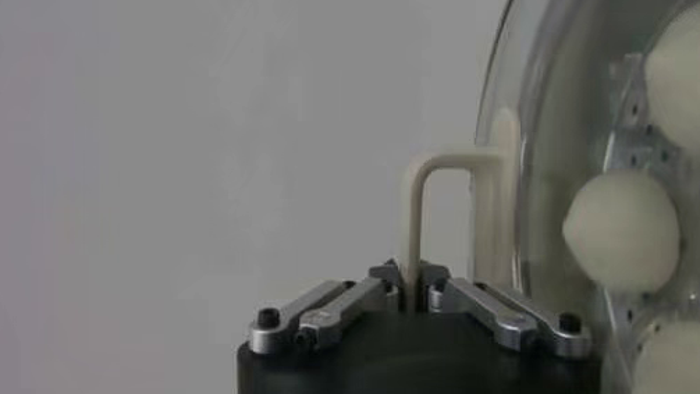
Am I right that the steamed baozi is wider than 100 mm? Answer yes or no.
No.
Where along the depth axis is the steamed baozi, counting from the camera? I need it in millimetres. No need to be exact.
268
